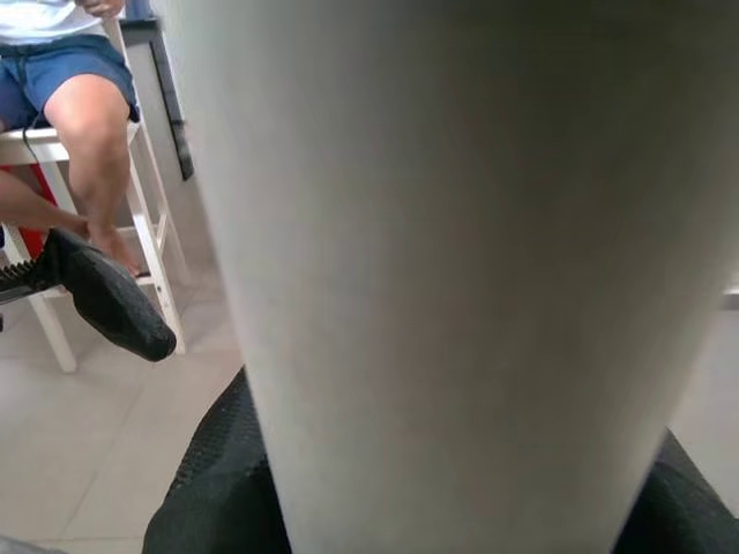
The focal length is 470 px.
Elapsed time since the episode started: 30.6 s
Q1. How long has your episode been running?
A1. 30.6 seconds

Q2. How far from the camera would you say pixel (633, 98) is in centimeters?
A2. 4.4cm

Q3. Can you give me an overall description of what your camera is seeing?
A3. A large, pale, smooth object fills the middle of my view and hides much of the room, with dark gripper-like parts near the bottom. At the upper left, a barefoot person in blue shorts is sitting on a tall seat. The floor is covered in light tiles.

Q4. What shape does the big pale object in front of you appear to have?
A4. Tapered, narrower toward the bottom

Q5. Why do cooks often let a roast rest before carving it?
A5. Resting helps the meat hold on to its juices when it is cut.

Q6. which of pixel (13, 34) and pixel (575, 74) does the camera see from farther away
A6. Pixel (13, 34)

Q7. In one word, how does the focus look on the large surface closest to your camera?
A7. Blurry

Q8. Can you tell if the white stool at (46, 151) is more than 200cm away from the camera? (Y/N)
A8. N

